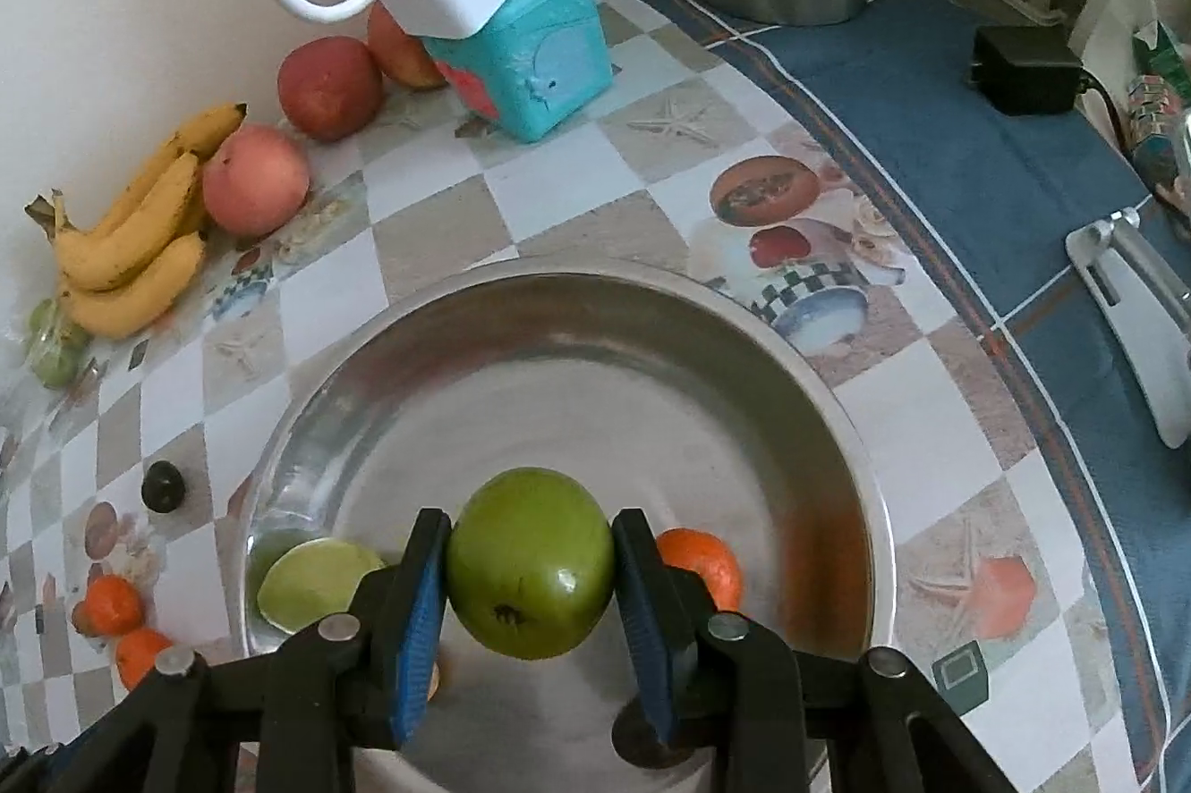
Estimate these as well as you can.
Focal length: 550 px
If the camera fired its flash, would the orange at pixel (694,550) catch more of that light than the green apple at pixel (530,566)? Answer: No
In a depth map coloured red for near and blue for far, would the orange at pixel (694,550) be redder than the green apple? Answer: No
